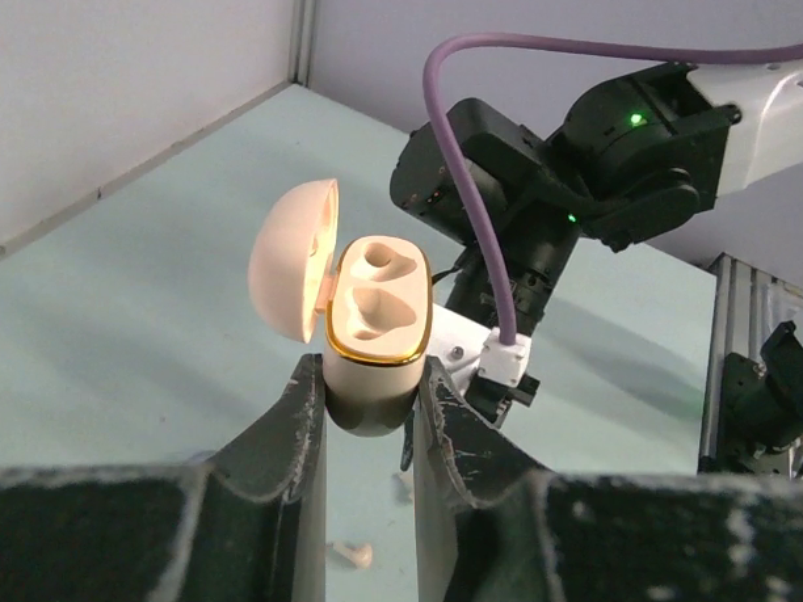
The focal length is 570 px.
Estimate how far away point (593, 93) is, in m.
0.323
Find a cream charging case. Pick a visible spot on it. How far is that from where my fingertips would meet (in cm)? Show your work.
Where the fingertips would meet: at (379, 369), depth: about 14.9 cm
Cream charging case: at (371, 295), depth: about 12.1 cm
Ahead = object depth - fingertip depth = 12.1 - 14.9 = -2.8 cm
Right of the fingertips: about -0.1 cm
Down from the fingertips: about -1.9 cm
Distance = sqrt(ahead^2 + right^2 + down^2) = sqrt((-2.8)^2 + (-0.1)^2 + (-1.9)^2) = 3.4 cm
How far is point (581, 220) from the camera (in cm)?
32.1
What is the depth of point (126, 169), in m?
0.696
